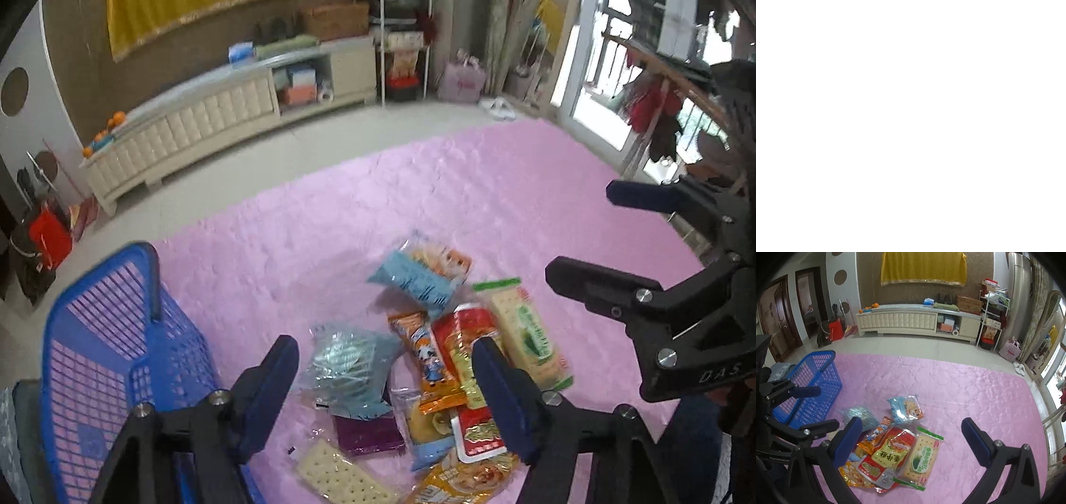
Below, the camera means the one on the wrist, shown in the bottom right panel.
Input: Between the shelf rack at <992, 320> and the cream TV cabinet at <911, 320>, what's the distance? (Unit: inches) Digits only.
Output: 40.0
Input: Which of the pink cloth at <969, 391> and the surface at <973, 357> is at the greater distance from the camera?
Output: surface at <973, 357>
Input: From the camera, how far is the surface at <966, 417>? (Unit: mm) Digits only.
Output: 275
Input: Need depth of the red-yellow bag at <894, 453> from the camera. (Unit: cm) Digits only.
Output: 19.6
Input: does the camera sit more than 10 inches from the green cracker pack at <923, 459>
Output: No.
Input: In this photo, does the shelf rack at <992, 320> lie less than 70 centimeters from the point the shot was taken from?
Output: No.
